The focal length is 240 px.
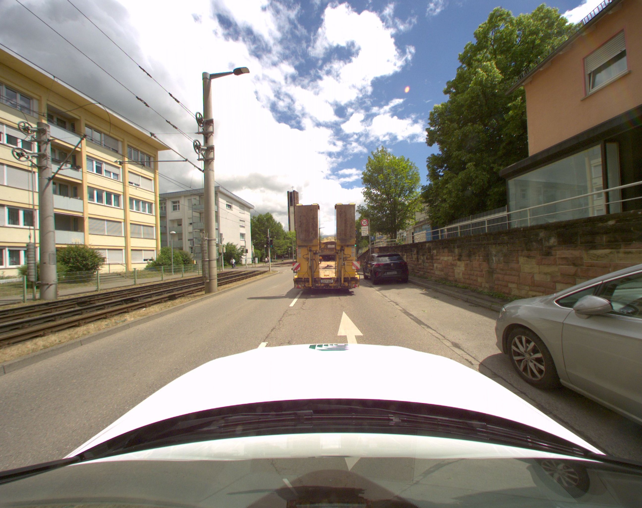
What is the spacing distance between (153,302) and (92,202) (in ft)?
62.6

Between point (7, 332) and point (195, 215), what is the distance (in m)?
42.1

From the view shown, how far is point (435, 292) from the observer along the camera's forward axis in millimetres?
8635

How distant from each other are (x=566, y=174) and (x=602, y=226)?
5285 mm

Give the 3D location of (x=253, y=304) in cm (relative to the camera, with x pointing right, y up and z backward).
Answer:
(-226, -162, -755)

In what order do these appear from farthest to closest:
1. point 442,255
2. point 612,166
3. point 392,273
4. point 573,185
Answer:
point 392,273 → point 442,255 → point 573,185 → point 612,166

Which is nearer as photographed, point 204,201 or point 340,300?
point 340,300

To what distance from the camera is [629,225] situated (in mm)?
3799

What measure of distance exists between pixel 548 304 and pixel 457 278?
7.02m

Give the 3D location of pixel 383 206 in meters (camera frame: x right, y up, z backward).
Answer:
(5.56, 4.41, -23.17)

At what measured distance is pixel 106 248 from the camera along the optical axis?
21.7 m

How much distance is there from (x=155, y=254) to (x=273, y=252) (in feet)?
121

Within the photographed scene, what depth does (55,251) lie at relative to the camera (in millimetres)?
10906

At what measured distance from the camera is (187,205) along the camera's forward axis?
44530 mm

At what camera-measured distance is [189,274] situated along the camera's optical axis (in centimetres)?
2397

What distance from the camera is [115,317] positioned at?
6.84 meters

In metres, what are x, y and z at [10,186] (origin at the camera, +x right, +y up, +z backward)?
(-20.59, 4.27, -15.72)

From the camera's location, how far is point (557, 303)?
7.95 feet

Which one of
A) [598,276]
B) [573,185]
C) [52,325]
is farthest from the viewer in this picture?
[573,185]

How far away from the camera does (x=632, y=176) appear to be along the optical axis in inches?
262

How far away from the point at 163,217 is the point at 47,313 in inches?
1735

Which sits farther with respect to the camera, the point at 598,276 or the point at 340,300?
the point at 340,300

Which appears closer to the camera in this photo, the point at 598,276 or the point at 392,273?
the point at 598,276
